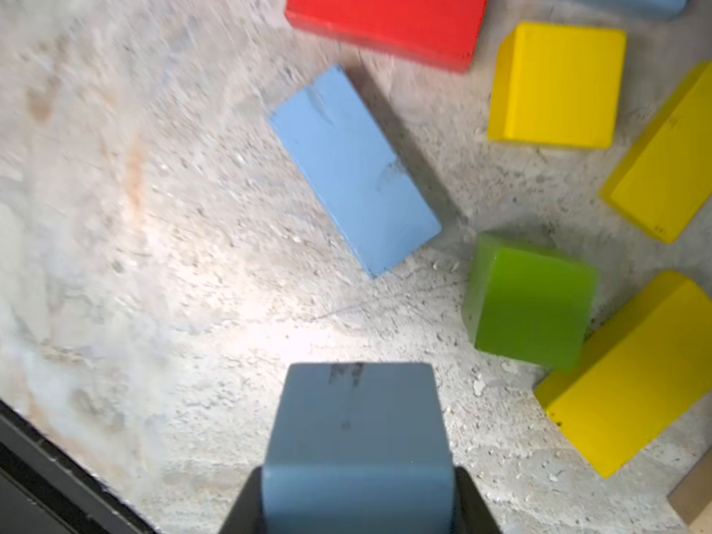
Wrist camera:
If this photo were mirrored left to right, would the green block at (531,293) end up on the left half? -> Yes.
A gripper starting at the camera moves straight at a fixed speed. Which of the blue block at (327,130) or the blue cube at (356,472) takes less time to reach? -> The blue cube.
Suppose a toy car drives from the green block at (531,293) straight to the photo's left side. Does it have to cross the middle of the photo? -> Yes.
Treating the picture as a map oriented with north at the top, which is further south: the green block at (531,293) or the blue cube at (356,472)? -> The blue cube.
